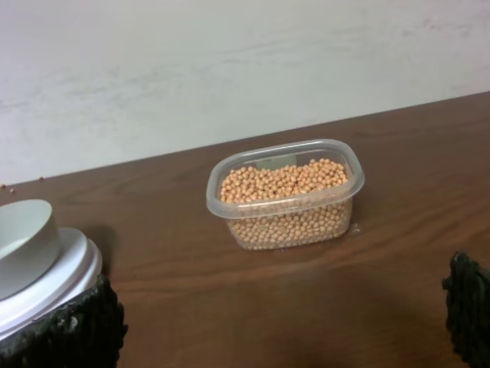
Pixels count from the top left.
The approach-axis offset between the TCP and the bowl at (x=11, y=257) is 16.2 cm.
To be in line with the bowl at (x=11, y=257), the fingertips should slide 23.1 cm left.
